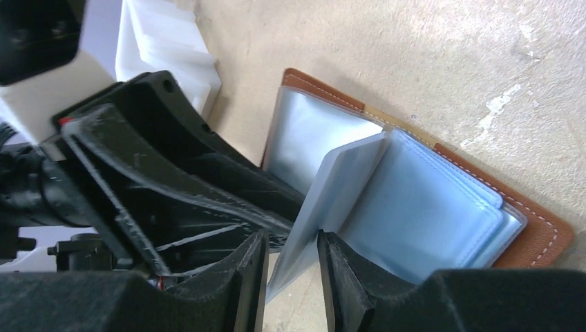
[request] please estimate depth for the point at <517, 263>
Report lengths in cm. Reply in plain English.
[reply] The point at <517, 263> sits 11 cm from the camera.
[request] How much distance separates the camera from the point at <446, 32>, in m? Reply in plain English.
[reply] The point at <446, 32> sits 0.13 m from the camera.
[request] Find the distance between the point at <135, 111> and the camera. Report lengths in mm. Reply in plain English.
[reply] The depth of the point at <135, 111> is 162 mm.
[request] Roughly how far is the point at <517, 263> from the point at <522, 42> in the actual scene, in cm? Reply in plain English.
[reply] Straight-line distance, the point at <517, 263> to the point at <522, 42>: 8 cm.
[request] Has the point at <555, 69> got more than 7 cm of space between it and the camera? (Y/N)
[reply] Y.
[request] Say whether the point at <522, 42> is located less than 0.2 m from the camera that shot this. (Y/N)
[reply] Y.
